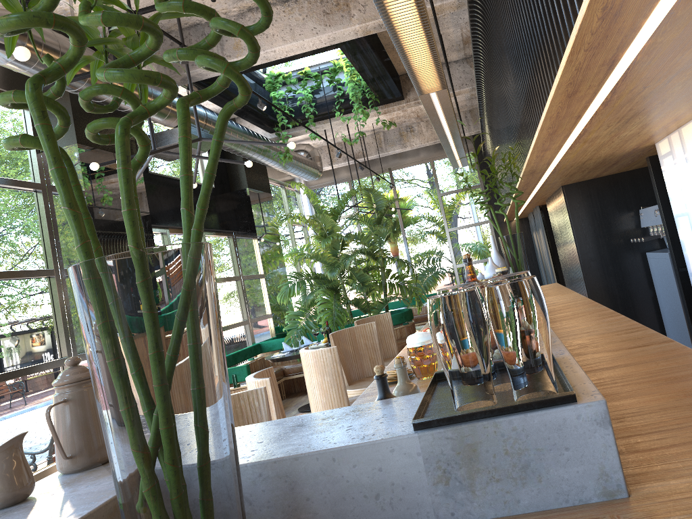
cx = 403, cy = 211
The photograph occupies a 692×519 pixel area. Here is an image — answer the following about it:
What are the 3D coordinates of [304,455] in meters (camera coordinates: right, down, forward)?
(-0.17, 0.41, 1.01)

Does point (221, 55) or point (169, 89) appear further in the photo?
point (221, 55)

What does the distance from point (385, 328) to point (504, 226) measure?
777 centimetres

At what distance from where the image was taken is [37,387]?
510cm

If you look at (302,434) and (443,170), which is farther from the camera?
(443,170)

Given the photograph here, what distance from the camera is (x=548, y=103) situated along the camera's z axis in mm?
2584

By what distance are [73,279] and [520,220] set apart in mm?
12412

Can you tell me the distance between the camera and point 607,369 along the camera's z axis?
1.79 metres

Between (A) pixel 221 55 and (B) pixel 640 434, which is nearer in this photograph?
(B) pixel 640 434

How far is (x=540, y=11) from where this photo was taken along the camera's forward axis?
98.5 inches

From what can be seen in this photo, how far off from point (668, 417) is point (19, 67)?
4842 mm

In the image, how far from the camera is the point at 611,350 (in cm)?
206

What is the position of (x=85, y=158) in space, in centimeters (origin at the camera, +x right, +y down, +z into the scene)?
(-303, -51, 572)

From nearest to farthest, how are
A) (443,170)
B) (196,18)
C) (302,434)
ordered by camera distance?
(302,434)
(196,18)
(443,170)

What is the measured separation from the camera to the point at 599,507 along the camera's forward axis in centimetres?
92

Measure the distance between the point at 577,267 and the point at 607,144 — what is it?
311 cm

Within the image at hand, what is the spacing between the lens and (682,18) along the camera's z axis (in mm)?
1801

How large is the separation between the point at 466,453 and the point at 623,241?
6164 mm

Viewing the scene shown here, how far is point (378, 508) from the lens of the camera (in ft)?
3.24

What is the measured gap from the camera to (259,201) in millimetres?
9927

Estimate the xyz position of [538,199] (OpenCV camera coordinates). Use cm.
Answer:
(185, -16, 824)

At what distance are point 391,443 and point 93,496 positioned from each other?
20.6 inches

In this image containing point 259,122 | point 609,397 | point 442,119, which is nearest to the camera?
point 609,397
